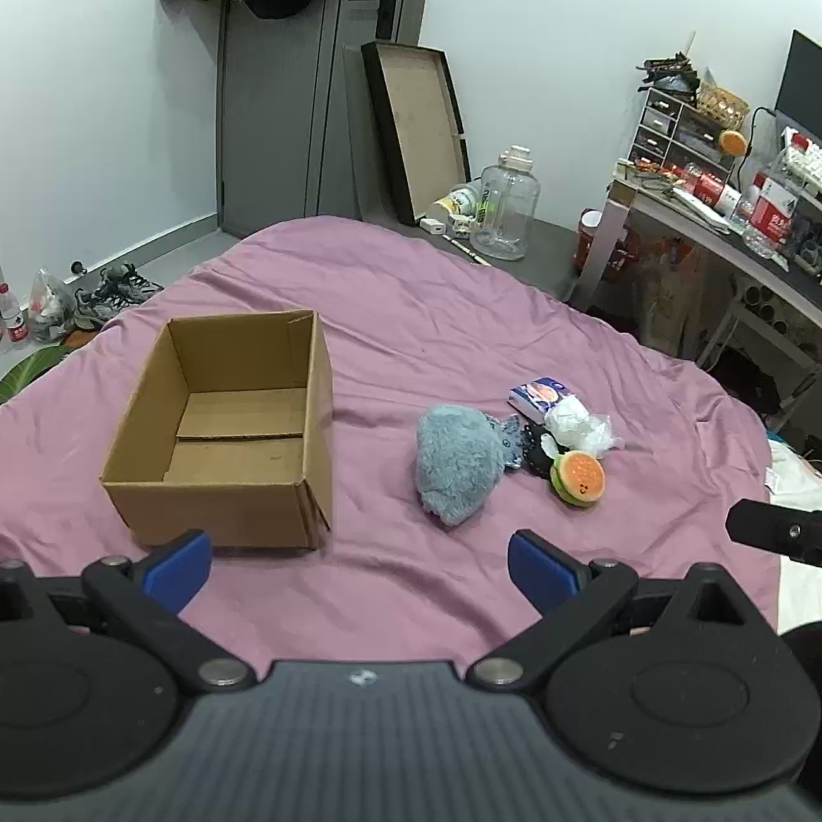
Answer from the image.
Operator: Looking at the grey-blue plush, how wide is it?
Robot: Around 7 cm across.
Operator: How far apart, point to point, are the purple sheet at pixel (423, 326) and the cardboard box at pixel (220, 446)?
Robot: It comes to 31 cm.
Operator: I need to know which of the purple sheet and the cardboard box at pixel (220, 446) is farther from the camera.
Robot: The purple sheet is the more distant one.
